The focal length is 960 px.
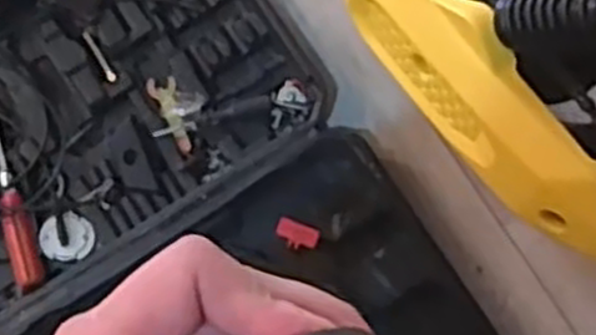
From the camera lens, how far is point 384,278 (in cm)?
87.3

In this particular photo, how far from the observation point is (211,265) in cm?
26.1

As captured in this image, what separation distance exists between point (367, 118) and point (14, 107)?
331 millimetres

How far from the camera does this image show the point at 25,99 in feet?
2.907

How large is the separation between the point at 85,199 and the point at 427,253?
0.309 meters

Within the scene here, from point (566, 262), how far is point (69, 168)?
0.457 metres

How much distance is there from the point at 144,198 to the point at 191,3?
197 mm

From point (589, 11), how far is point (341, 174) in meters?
0.374

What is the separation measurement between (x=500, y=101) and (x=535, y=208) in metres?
0.077

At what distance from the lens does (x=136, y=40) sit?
908 mm

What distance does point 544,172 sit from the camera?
2.079 ft

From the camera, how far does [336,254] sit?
2.873 ft

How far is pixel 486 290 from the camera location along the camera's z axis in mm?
902

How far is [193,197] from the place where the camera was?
860 mm

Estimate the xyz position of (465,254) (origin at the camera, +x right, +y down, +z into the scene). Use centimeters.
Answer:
(15.4, 8.0, 90.5)

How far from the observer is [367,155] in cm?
87.8

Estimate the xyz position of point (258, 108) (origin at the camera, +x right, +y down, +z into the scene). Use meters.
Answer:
(-0.037, -0.054, 0.886)

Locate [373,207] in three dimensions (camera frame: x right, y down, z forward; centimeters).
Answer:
(6.7, 3.6, 87.1)
